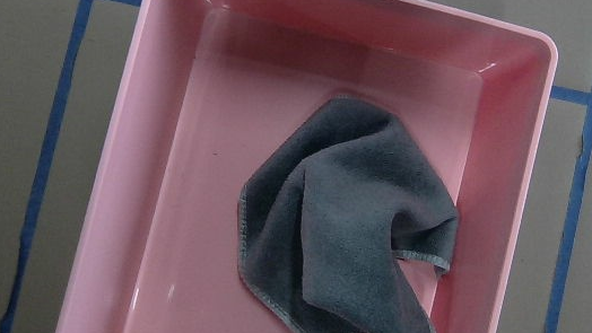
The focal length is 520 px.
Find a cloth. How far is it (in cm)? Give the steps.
Pixel: (347, 199)
Opposite edges: (240, 206), (455, 241)
Span in pixels = √((455 - 240)² + (241 - 206)²) = 218 px
True span ≈ 16.1 cm
Distance from the camera = focal length · true span / span in pixels = 520 · 16.1 / 218 = 38.4 cm
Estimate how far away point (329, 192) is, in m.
0.354
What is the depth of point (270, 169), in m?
0.385
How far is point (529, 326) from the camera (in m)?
0.408
